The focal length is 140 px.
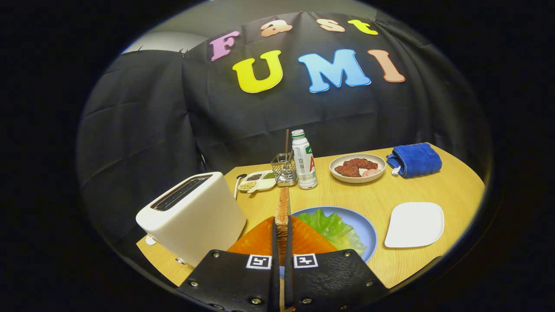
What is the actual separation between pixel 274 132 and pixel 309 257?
77.9 centimetres

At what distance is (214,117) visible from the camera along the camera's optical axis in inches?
32.70

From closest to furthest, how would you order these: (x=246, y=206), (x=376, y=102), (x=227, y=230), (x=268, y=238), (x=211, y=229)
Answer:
(x=268, y=238) < (x=211, y=229) < (x=227, y=230) < (x=246, y=206) < (x=376, y=102)

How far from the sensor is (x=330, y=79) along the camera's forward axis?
2.067ft

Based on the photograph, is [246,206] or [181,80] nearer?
[246,206]

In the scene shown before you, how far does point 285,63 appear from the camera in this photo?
652 millimetres

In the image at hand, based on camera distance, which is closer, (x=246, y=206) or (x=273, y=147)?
(x=246, y=206)

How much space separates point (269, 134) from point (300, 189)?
1.533 feet

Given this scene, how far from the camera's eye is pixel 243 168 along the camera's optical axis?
2.603ft

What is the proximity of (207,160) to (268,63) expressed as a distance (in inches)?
34.88

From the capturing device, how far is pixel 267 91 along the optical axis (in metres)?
0.733

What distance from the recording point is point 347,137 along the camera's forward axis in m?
0.716

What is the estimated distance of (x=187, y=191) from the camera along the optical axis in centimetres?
23.3

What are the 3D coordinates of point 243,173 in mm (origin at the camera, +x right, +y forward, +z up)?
(-199, 722, -69)

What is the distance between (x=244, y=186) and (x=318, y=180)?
279 millimetres

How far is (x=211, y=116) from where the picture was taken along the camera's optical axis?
0.829 metres

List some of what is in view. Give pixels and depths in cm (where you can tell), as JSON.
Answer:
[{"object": "orange sheet", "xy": [259, 241], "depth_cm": 9.0}, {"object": "bottle", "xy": [304, 160], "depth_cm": 41.9}, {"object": "white toaster", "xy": [192, 212], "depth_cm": 17.5}, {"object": "blue plate", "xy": [366, 232], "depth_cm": 19.6}, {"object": "white tray", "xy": [414, 224]}]

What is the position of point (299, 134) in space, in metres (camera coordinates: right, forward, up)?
(0.053, 0.405, 0.090)
